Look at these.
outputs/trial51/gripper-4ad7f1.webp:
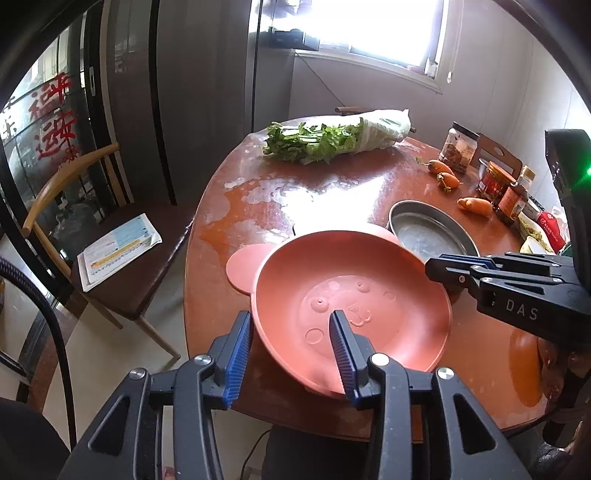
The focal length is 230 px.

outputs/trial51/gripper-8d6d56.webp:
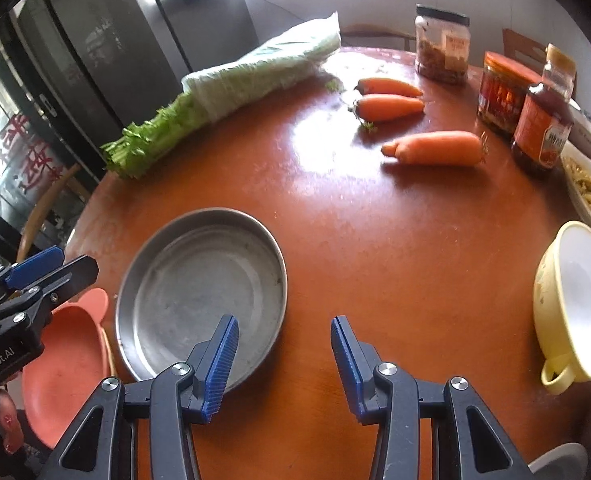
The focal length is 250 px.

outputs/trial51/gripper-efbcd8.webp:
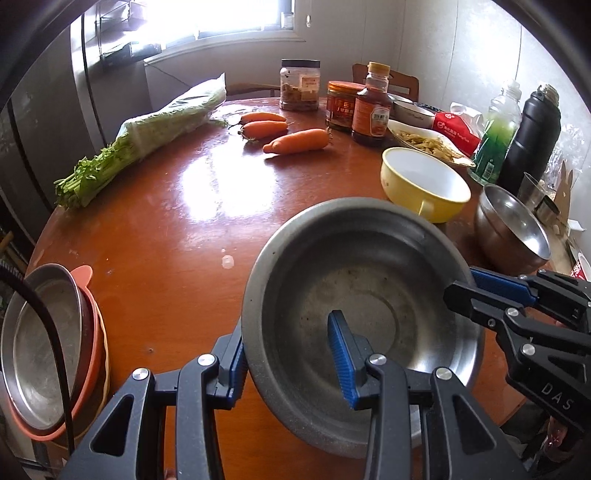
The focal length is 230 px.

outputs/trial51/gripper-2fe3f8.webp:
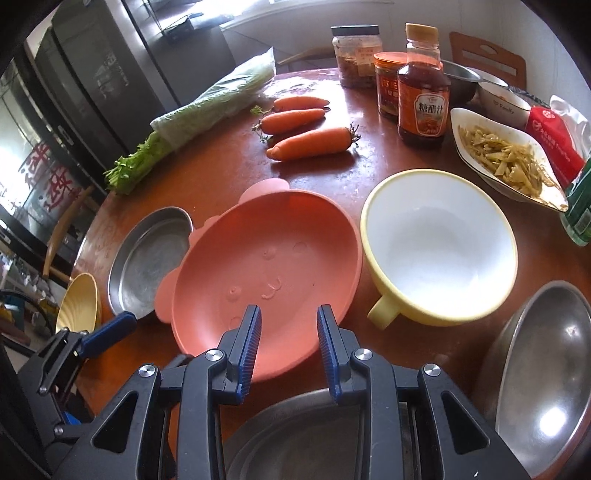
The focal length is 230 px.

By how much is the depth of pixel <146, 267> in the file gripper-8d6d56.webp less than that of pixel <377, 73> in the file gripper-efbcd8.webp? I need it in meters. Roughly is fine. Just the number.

0.07

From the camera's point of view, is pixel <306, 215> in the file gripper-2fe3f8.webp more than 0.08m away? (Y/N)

Y

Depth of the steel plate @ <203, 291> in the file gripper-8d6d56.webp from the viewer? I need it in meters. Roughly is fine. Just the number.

0.17

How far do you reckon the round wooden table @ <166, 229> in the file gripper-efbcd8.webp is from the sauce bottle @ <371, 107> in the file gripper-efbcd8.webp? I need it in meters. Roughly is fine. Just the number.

0.34

